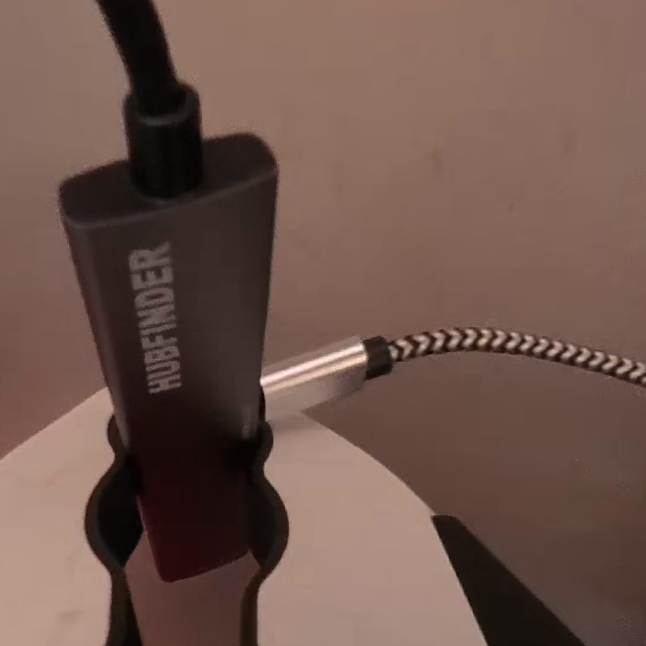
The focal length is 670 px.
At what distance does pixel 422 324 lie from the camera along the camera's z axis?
0.537ft

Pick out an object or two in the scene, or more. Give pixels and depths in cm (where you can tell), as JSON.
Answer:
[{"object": "dark grey hub", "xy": [175, 330], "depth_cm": 7.7}, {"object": "braided black-and-white usb-c cable", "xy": [570, 353]}]

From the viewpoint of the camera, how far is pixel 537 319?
0.532 ft

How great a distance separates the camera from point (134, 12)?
0.058 meters

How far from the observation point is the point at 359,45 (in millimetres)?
153

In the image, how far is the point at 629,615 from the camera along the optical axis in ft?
0.579

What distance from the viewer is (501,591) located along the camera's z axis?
8.3cm

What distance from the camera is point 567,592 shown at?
176 millimetres

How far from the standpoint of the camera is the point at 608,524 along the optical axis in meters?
0.172
